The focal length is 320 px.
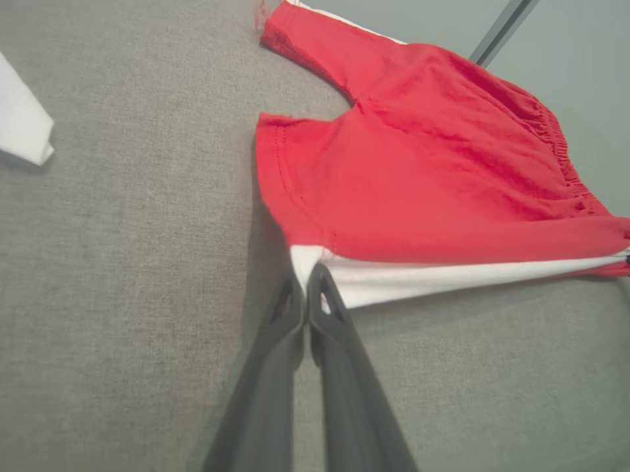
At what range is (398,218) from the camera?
0.664 feet

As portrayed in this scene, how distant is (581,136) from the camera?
477mm

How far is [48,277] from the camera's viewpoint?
5.07 inches

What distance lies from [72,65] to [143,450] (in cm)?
21.0

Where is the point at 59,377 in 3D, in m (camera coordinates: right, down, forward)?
(-0.098, 0.054, 0.116)

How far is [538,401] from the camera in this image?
19.3cm

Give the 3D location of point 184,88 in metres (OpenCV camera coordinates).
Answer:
(-0.084, -0.094, 0.207)

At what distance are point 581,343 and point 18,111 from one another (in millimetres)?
371

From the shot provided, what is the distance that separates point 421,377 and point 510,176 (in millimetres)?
199

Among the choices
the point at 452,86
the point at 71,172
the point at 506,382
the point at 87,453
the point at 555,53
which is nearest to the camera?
the point at 87,453

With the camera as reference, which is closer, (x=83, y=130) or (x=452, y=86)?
(x=83, y=130)

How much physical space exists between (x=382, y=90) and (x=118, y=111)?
7.86 inches

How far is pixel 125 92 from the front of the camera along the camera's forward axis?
0.189 metres

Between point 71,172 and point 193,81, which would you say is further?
point 193,81

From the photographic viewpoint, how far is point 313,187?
0.195 metres

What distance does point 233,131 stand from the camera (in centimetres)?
20.1

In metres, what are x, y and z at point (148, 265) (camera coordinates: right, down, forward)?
(-0.076, 0.014, 0.145)

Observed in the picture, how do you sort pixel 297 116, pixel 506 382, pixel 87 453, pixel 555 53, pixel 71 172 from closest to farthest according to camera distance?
1. pixel 87 453
2. pixel 71 172
3. pixel 506 382
4. pixel 297 116
5. pixel 555 53

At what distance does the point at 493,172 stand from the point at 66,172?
0.981 ft

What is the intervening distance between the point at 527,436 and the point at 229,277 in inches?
7.69

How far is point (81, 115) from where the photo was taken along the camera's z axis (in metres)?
0.169

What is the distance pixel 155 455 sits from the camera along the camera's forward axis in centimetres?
11.7

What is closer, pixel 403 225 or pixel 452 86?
pixel 403 225
